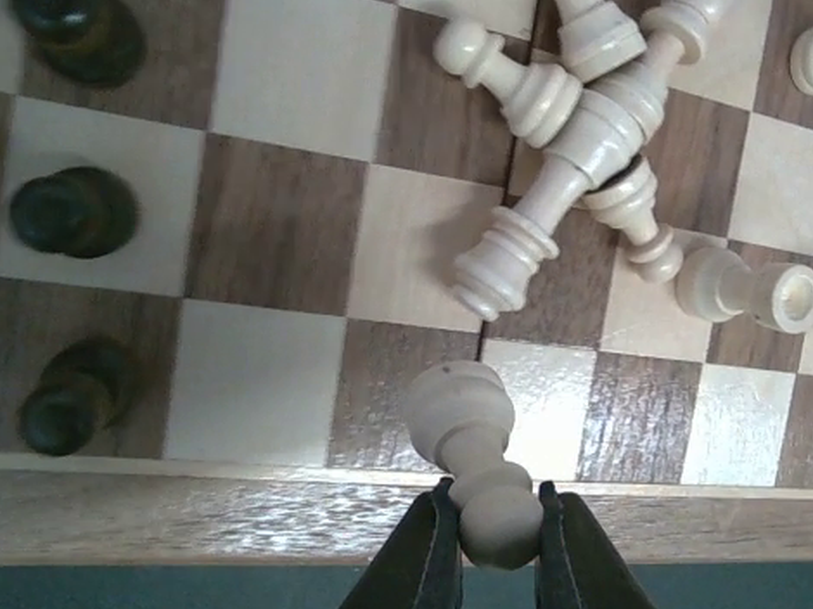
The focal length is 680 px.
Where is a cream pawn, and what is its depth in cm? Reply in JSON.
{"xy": [464, 416], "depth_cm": 9.4}
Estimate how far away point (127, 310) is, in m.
0.12
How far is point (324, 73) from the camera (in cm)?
12.7
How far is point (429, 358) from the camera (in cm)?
14.1
